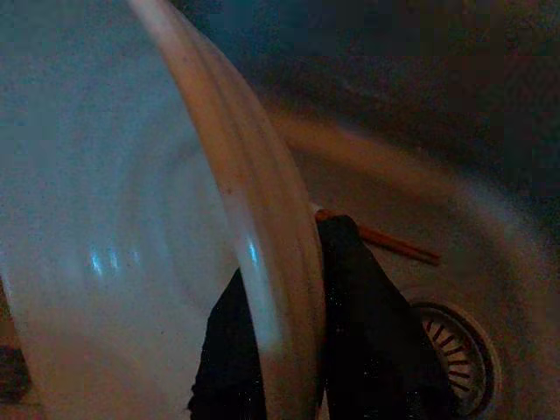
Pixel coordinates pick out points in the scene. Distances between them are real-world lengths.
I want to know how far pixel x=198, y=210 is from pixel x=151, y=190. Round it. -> 1in
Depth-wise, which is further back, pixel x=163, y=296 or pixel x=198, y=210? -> pixel x=163, y=296
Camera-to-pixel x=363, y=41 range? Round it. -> 10in
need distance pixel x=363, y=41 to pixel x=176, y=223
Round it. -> 8in
